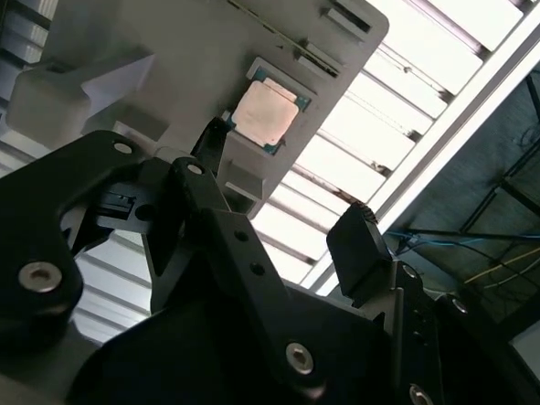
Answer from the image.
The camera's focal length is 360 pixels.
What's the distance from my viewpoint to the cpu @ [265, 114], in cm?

28.4 centimetres.

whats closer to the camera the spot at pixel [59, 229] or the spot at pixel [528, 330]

The spot at pixel [59, 229].

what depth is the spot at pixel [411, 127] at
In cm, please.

31.3 centimetres.

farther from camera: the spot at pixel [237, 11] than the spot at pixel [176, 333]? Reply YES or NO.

YES.

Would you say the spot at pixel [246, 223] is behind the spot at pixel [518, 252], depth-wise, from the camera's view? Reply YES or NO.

NO.

